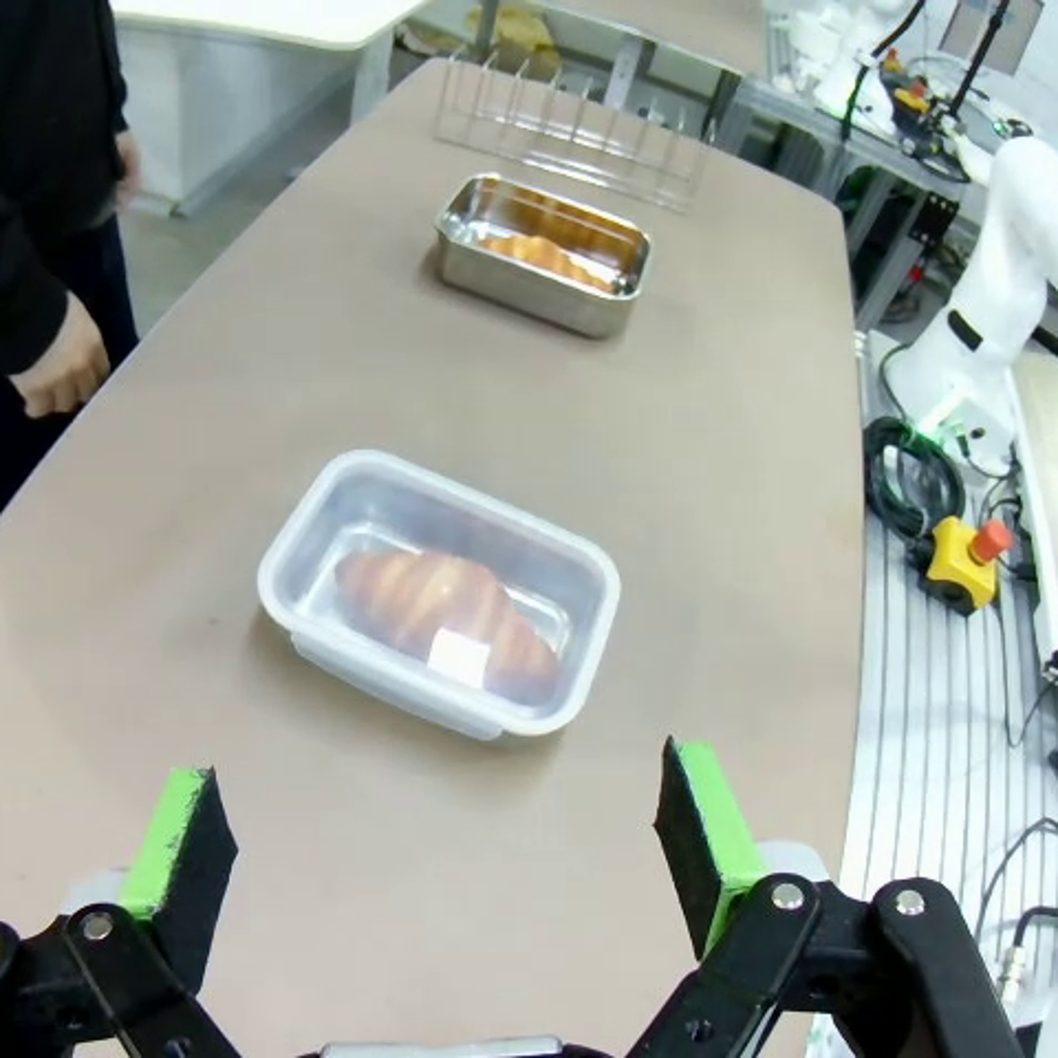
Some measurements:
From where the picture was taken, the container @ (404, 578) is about 47.6cm away.
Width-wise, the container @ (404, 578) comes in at 13.7cm.
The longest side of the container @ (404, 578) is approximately 19.7cm.
